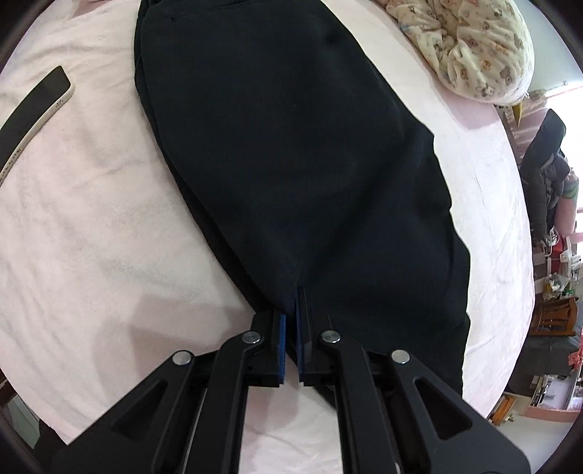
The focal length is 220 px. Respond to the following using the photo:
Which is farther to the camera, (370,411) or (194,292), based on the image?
(194,292)

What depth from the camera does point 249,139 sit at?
0.116 meters

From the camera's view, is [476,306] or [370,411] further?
[476,306]

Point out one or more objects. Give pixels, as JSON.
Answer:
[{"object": "phone", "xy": [33, 106]}, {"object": "teddy-print pillow", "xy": [474, 51]}, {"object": "pink bedsheet", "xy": [84, 226]}]

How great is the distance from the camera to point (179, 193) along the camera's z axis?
11.4 cm

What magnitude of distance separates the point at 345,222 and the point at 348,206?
0.035 feet

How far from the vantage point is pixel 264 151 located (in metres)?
0.119

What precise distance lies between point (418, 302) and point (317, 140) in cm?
14.4

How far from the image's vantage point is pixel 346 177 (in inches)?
5.45

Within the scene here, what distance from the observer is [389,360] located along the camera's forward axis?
60 millimetres

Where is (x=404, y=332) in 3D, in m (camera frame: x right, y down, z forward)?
(0.090, 0.073, 0.151)

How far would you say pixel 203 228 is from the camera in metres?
0.113

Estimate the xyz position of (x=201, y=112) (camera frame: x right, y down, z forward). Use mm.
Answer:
(-52, -74, 107)

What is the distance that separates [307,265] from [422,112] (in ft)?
0.850

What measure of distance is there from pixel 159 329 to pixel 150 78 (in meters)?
0.157

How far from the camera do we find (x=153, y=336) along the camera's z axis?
0.338ft

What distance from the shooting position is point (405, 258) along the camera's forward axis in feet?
0.495

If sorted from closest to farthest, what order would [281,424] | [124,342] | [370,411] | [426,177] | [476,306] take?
1. [370,411]
2. [124,342]
3. [281,424]
4. [426,177]
5. [476,306]
